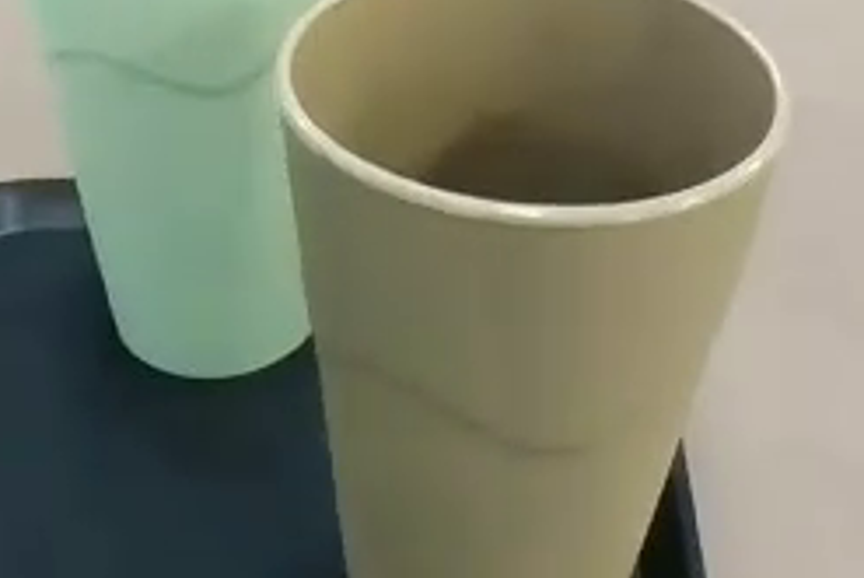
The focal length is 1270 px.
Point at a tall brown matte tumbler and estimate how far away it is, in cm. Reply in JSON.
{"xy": [529, 141], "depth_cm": 25.6}
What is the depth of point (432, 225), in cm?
17.9
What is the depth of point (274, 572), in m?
0.329
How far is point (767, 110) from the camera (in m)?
0.197
